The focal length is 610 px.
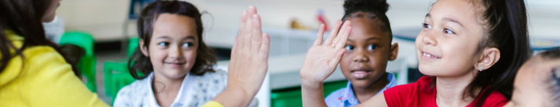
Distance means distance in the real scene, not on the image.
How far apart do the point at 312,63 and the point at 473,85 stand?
1.08 feet

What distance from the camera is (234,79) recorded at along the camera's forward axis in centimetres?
120

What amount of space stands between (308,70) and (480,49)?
0.35 m

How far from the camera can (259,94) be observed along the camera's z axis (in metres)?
2.13

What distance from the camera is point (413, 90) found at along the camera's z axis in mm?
1322

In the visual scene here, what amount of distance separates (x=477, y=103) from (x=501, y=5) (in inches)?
7.8

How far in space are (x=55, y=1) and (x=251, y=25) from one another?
0.38m

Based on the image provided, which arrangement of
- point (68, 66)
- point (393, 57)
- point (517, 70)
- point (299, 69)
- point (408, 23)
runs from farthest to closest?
point (408, 23) > point (299, 69) > point (393, 57) > point (517, 70) > point (68, 66)

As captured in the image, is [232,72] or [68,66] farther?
[232,72]

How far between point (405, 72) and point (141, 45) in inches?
43.6

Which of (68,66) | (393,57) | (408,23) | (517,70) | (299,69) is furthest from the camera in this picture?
(408,23)

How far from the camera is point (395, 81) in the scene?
172 cm

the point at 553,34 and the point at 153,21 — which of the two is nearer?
the point at 153,21

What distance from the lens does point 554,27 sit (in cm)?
428

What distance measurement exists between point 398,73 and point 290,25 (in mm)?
3393

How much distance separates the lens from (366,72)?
5.36ft

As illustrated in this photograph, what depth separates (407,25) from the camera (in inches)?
203

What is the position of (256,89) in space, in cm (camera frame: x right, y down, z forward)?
(-5, 7, 119)

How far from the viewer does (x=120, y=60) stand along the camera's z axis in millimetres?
6470

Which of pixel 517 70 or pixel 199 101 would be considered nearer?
pixel 517 70

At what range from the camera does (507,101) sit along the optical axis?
119 cm

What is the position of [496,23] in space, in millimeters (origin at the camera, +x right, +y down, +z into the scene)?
(419, -58, 1168)

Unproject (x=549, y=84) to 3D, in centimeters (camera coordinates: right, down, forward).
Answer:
(42, 5, 93)
